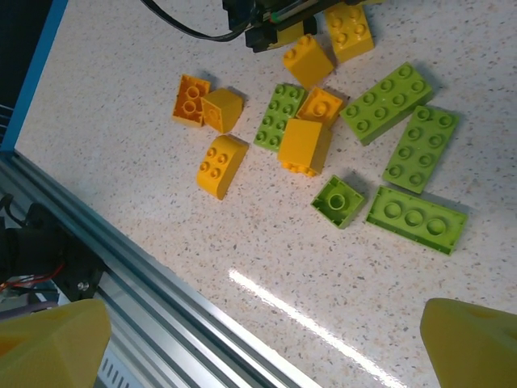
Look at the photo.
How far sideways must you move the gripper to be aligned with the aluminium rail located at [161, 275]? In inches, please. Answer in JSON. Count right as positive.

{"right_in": -4.5}

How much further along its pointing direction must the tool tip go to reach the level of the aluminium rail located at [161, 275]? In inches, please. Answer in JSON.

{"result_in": 8.5}

